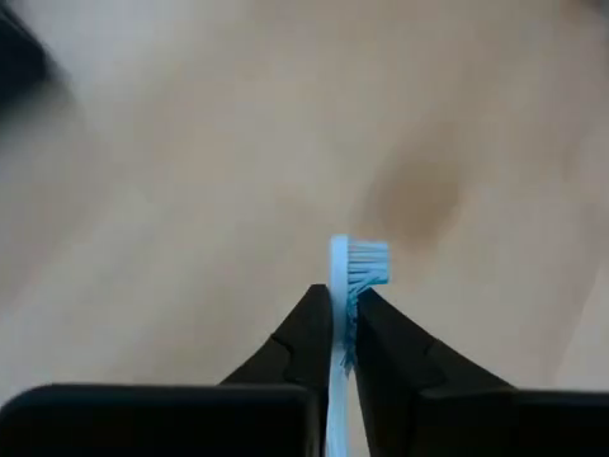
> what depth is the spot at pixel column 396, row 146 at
263 millimetres
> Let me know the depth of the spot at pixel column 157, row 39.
255 millimetres
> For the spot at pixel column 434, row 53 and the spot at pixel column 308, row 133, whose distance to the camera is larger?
the spot at pixel column 434, row 53
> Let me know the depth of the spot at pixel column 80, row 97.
229 millimetres
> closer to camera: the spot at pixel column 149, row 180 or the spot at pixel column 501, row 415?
the spot at pixel column 501, row 415
